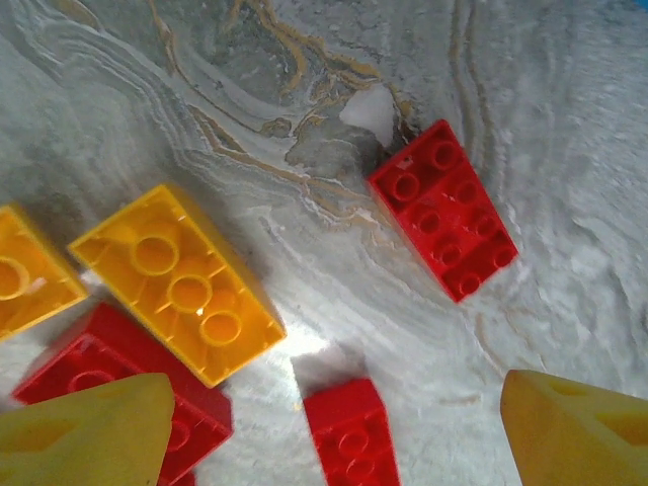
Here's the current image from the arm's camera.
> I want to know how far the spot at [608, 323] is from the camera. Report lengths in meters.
0.209 m
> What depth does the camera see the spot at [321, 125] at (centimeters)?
13.6 cm
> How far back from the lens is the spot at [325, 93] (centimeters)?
13.3 cm
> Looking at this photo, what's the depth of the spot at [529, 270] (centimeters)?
18.2 cm
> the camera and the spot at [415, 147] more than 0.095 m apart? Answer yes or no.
yes
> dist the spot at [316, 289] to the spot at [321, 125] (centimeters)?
6.3 cm
